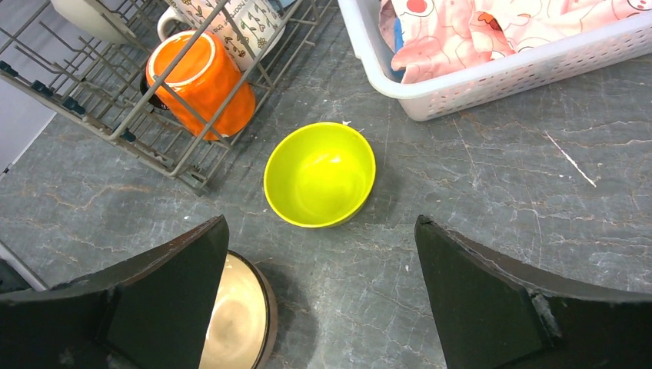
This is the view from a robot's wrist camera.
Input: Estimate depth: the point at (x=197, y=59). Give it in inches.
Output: 12.5 in
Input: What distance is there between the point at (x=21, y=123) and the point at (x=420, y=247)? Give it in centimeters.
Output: 75.8 cm
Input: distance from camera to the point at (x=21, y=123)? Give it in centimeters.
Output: 59.6 cm
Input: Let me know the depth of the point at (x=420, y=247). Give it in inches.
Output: 5.6 in
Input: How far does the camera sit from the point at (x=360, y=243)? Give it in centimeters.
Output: 33.9 cm
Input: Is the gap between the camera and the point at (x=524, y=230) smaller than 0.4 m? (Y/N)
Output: Y
